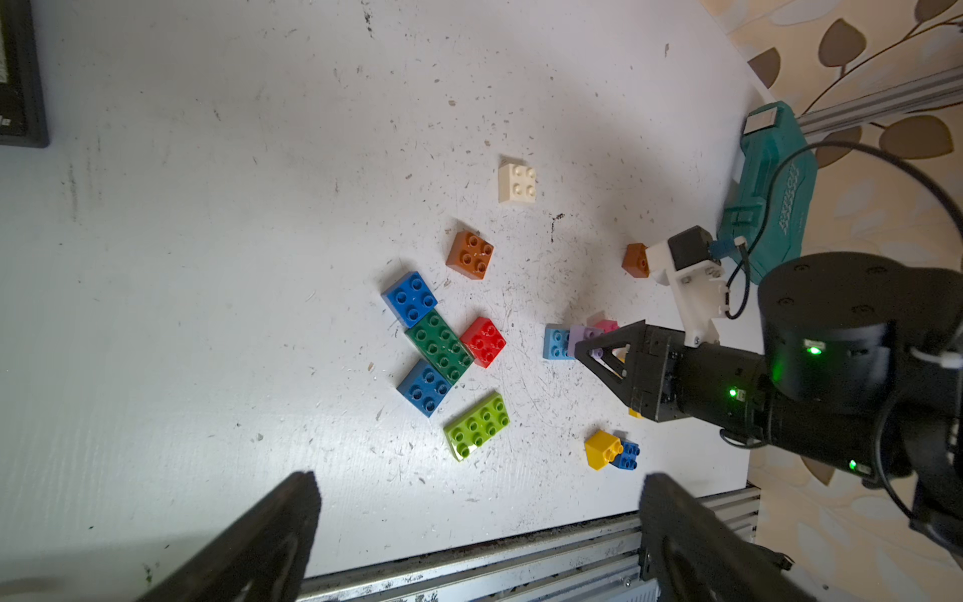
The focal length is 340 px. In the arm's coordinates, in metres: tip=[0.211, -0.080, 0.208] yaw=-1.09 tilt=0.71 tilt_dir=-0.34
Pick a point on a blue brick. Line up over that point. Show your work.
Blue brick: at (409, 297)
Going straight down, the gripper lands at: (345, 368)
Offset right in the image: about 0.045 m
Offset up in the image: about 0.052 m
Image right, in the arm's axes = (cos(yaw), sin(yaw)) = (cos(-1.09), sin(-1.09)) = (0.462, -0.887)
Image up, in the arm's axes = (-sin(yaw), cos(yaw)) = (0.887, 0.462)
Move = offset right * image right + offset up * image up = 0.045 * (0.462, -0.887) + 0.052 * (0.887, 0.462) = (0.067, -0.016) m
Goal = tip + move = (0.211, -0.080) + (0.067, -0.016) = (0.278, -0.096) m
Length of the move = sqrt(0.067^2 + (-0.016)^2) = 0.069 m
Lined up before moving (within 0.02 m)? 0.069 >= 0.02, so no
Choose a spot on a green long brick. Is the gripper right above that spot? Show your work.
Green long brick: at (433, 337)
Going straight down, the gripper lands at: (345, 368)
Offset right in the image: about 0.070 m
Offset up in the image: about 0.020 m
Image right, in the arm's axes = (cos(yaw), sin(yaw)) = (cos(-1.09), sin(-1.09)) = (0.462, -0.887)
Image up, in the arm's axes = (-sin(yaw), cos(yaw)) = (0.887, 0.462)
Move = offset right * image right + offset up * image up = 0.070 * (0.462, -0.887) + 0.020 * (0.887, 0.462) = (0.050, -0.053) m
Goal = tip + move = (0.211, -0.080) + (0.050, -0.053) = (0.261, -0.133) m
Length of the move = sqrt(0.050^2 + (-0.053)^2) = 0.073 m
Lined up (within 0.02 m)? 0.073 >= 0.02, so no
